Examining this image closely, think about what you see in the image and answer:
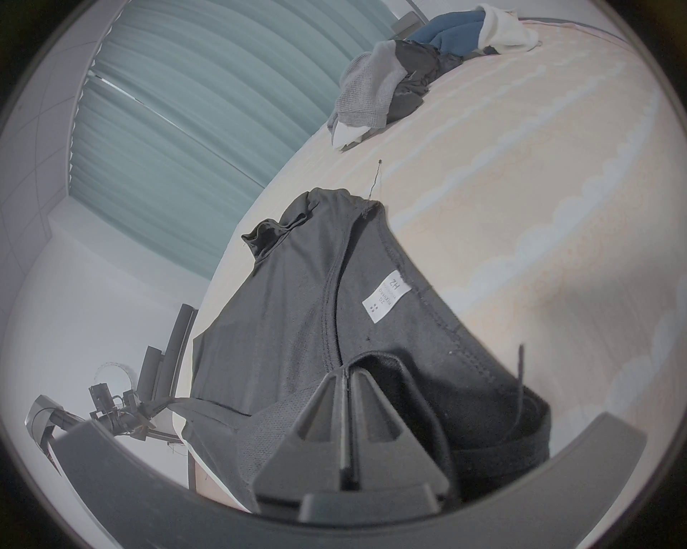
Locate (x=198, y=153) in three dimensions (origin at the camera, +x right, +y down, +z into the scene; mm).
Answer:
(-1139, -955, 1056)

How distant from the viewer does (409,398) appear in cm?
7.3

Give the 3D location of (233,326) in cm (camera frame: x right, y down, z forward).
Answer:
(-18.2, 8.7, 27.5)

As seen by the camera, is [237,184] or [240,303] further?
[237,184]

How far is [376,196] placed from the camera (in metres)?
0.175

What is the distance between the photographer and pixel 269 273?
264 mm

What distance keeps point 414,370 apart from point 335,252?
0.122m

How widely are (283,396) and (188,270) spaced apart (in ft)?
8.927

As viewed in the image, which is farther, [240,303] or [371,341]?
[240,303]

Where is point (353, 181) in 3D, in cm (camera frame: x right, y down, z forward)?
(1.4, -12.0, 22.5)

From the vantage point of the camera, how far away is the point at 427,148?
15.5 centimetres

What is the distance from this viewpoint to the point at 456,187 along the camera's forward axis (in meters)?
0.113

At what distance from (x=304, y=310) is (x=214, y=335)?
327 mm

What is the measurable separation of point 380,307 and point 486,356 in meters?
0.066

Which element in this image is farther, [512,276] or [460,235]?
[460,235]

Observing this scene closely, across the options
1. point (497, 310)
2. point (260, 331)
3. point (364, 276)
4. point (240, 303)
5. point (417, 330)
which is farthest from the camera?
point (240, 303)

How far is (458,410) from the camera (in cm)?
5.6

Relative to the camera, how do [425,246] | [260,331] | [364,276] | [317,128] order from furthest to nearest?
[317,128] → [260,331] → [364,276] → [425,246]

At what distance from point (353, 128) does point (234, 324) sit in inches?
14.94

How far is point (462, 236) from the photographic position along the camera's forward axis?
0.097 metres

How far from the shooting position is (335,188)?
9.96 inches

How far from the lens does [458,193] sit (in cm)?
11.0

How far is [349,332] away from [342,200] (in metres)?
0.135
